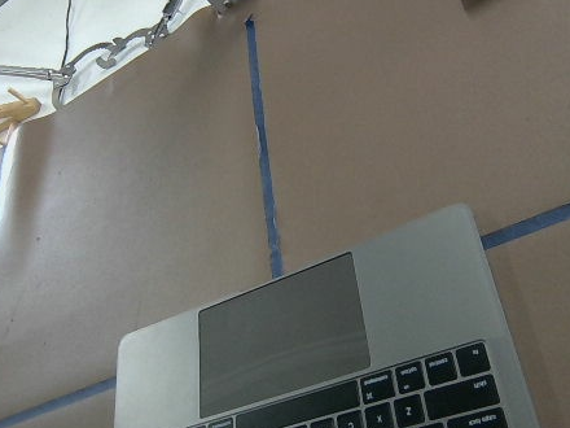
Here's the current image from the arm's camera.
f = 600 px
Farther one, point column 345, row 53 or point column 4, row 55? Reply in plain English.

Point column 4, row 55 is the farther one.

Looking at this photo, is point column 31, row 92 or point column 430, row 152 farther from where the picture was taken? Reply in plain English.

point column 31, row 92

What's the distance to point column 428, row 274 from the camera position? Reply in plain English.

Looks like 374 mm.

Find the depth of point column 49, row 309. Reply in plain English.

About 594 mm.

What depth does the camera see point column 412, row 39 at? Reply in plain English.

About 490 mm from the camera.

